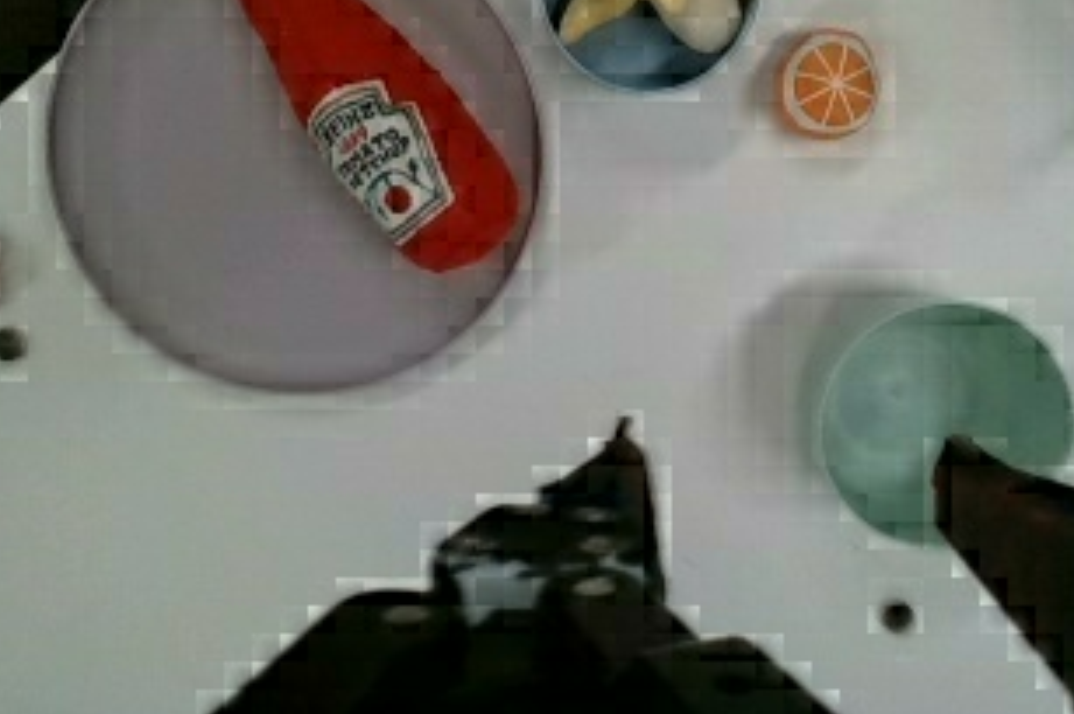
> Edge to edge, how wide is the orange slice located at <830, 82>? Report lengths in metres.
Best guess: 0.051 m.
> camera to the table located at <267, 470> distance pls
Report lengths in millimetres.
Roughly 577 mm from the viewpoint.
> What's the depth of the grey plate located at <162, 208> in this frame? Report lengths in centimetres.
Close to 57.0 cm.
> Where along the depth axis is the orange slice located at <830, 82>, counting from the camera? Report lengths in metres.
The depth is 0.567 m.
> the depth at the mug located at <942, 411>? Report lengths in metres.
Around 0.571 m.
